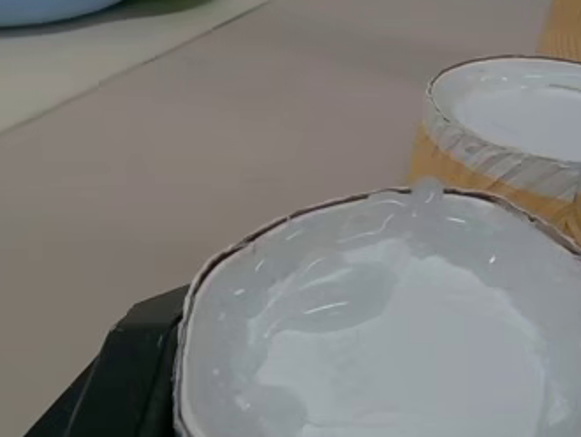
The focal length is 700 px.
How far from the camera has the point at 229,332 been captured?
0.245 feet

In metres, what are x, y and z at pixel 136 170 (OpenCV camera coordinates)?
(-0.059, -0.019, 0.274)

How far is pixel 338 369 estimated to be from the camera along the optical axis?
7.2 centimetres

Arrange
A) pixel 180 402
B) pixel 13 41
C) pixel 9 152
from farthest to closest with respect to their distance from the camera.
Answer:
pixel 13 41 → pixel 9 152 → pixel 180 402

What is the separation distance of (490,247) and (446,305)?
10 mm

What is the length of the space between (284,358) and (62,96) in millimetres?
290

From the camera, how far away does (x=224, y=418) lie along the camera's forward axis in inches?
2.62

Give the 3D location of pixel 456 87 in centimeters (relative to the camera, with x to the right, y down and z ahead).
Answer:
(3.6, -2.8, 15.0)

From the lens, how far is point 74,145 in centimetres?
29.1

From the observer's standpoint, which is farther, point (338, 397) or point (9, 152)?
point (9, 152)

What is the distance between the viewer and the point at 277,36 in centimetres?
41.4

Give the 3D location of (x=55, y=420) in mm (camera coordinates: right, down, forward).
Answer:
(-23, 20, 67)

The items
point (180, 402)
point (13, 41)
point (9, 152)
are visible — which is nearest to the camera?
point (180, 402)

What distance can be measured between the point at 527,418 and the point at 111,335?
0.046m

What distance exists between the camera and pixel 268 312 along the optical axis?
0.077 m

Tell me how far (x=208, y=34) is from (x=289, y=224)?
0.347 m

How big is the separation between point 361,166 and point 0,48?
22.3 cm

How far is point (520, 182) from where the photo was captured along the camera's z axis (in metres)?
0.127

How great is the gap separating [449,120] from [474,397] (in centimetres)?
8.0

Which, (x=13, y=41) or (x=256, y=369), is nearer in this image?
(x=256, y=369)

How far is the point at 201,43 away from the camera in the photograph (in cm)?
40.1

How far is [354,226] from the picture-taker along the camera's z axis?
8.6 cm

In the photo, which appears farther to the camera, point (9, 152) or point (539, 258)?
point (9, 152)
